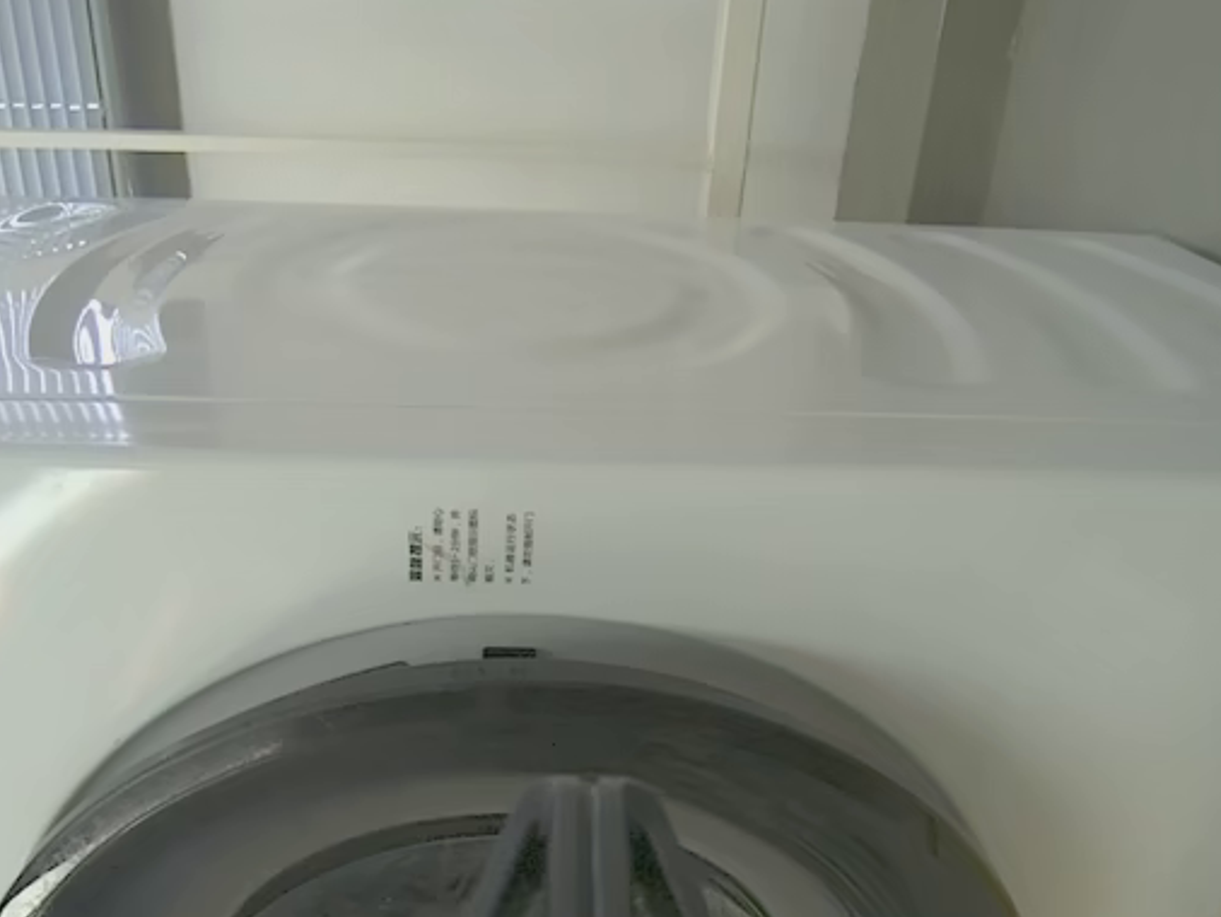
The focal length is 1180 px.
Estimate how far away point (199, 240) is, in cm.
61.8
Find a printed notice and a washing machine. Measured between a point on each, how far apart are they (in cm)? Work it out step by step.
Printed notice: at (471, 546), depth: about 41.5 cm
Washing machine: at (160, 534), depth: about 40.7 cm
Difference in the image plane: about 10.8 cm
Depth difference = 41.5 - 40.7 = 0.8 cm
Distance = sqrt(difference in the image plane^2 + depth difference^2) = sqrt(10.8^2 + 0.8^2) = 10.8 cm
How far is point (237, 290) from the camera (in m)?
0.548
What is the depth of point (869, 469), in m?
0.407
